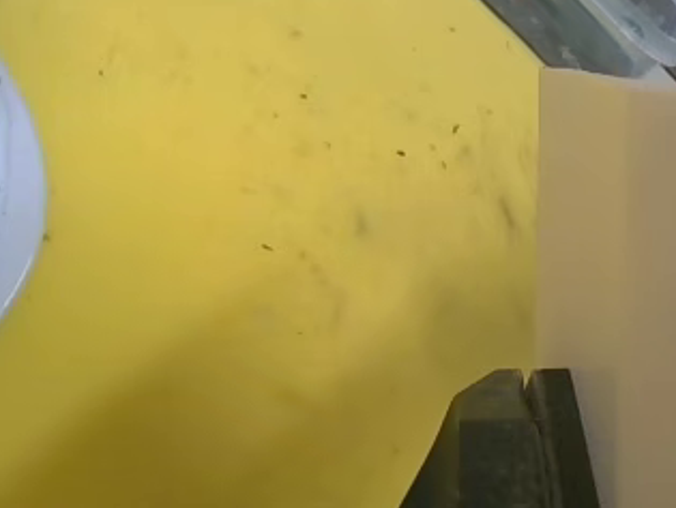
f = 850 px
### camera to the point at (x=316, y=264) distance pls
20.0 centimeters

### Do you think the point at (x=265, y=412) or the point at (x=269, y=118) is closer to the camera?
the point at (x=265, y=412)

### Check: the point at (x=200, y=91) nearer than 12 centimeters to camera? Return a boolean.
false

